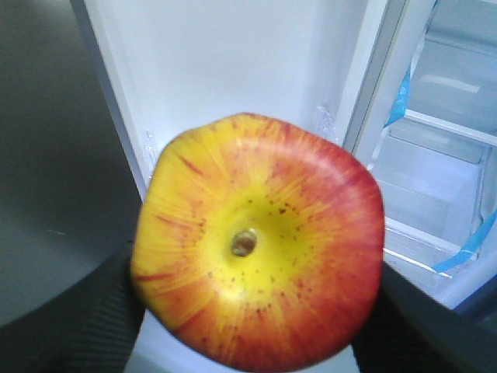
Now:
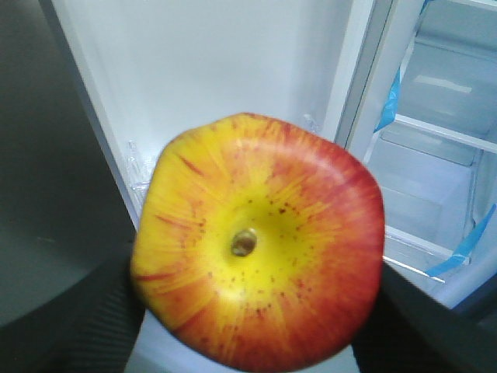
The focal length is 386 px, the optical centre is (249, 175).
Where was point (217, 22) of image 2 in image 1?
[236, 17]
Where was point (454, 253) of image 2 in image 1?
[462, 249]
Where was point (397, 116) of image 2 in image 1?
[407, 111]
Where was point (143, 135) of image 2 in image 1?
[160, 127]
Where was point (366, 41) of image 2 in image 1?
[379, 37]
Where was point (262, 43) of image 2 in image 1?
[278, 37]
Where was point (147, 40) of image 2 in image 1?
[169, 33]
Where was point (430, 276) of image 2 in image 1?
[437, 271]
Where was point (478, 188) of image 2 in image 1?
[486, 185]
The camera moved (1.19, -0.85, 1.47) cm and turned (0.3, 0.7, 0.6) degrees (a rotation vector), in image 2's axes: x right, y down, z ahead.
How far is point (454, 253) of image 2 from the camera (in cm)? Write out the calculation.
In image 1: (462, 249)
Lens distortion: small
Corrected for the turn = (462, 249) rotated by (-0.3, -0.7, -0.6) degrees = (457, 248)
Disparity in y = 248 - 253 = -5 px, too small to triangulate
Depth by eye ≈ 85.5 cm
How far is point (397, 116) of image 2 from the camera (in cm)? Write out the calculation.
In image 1: (407, 111)
Lens distortion: small
Corrected for the turn = (407, 111) rotated by (-0.3, -0.7, -0.6) degrees = (401, 112)
Disparity in x = 401 - 397 = 4 px, too small to triangulate
Depth by eye ≈ 75.0 cm
